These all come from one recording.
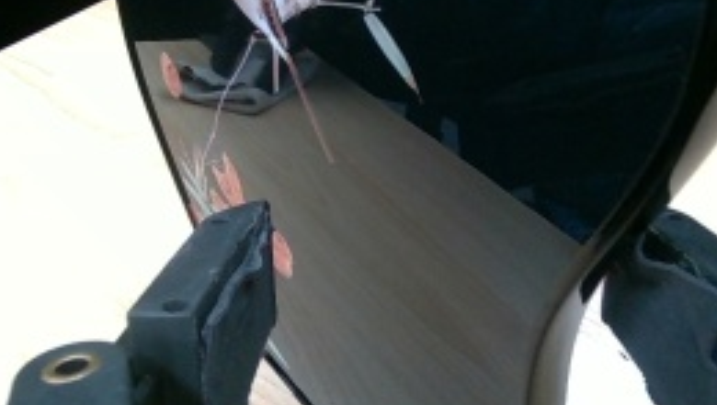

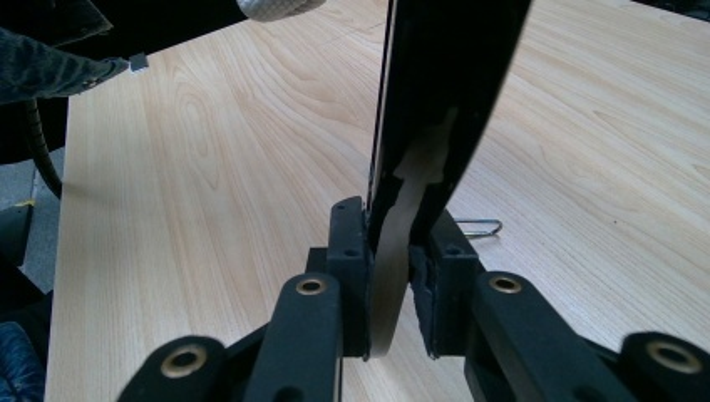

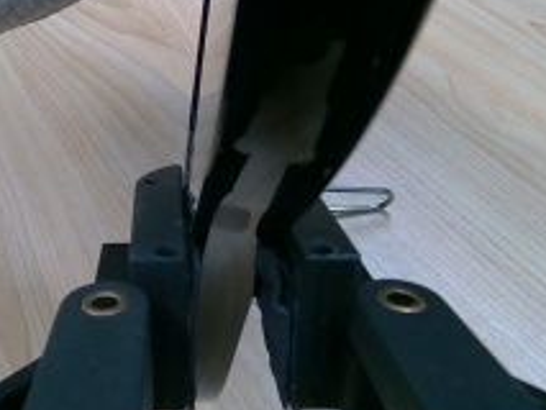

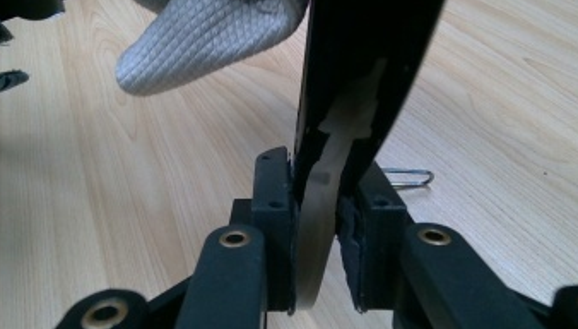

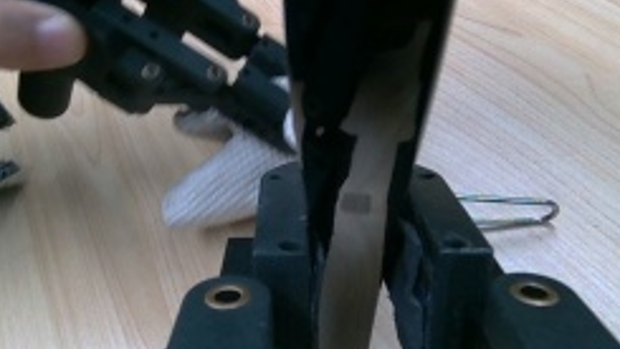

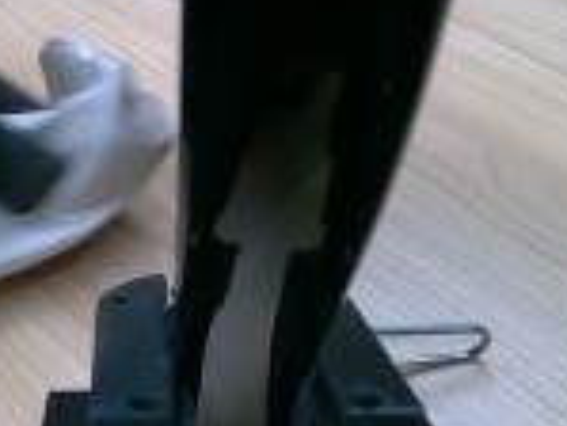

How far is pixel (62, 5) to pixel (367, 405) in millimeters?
370 mm.
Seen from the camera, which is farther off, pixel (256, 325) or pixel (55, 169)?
Pixel (55, 169).
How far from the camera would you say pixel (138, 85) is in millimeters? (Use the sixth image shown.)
347 mm.
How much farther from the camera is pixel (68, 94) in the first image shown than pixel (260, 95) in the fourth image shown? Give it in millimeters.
139 mm.
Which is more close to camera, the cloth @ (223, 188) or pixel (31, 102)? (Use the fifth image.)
The cloth @ (223, 188).
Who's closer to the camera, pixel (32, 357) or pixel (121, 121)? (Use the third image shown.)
Pixel (32, 357).
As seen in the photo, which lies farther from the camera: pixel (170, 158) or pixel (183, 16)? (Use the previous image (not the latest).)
Pixel (170, 158).
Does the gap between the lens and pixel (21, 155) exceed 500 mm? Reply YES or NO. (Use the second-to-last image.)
NO.
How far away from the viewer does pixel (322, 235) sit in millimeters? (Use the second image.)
248 mm.
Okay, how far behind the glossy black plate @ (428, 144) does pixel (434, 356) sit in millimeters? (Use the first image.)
25 mm.
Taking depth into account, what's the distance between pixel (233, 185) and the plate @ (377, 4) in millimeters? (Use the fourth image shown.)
207 mm.
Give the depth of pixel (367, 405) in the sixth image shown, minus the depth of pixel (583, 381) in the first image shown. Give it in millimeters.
-139 mm.
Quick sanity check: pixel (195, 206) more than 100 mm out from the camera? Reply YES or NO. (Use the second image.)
YES.
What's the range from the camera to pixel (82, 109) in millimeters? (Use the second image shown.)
416 mm.
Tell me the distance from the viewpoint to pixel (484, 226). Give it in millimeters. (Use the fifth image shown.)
226 mm.
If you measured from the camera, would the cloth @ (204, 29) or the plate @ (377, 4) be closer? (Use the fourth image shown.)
The plate.
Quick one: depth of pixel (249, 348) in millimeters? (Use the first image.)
86 mm.
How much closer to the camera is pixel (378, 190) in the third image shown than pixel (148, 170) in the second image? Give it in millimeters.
79 mm.
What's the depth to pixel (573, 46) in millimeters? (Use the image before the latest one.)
283 mm.
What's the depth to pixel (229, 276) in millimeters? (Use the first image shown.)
82 mm.
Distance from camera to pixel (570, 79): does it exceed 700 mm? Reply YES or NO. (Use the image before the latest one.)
NO.
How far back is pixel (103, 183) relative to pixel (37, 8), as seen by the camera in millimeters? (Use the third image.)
155 mm.
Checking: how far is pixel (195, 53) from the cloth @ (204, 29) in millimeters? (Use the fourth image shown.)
8 mm.
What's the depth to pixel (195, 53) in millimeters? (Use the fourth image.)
117 mm.
